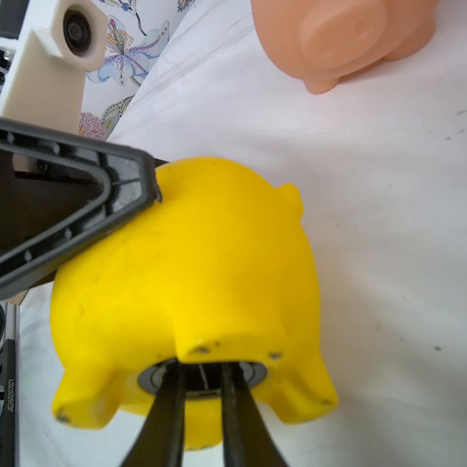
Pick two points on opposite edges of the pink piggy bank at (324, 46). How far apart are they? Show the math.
Physical size ≈ 8.9 cm
Edges: (263, 46), (423, 46)
Size in pixels = 423 - 263 = 160 px
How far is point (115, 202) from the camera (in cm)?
7.7
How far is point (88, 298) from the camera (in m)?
0.077
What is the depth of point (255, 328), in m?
0.065
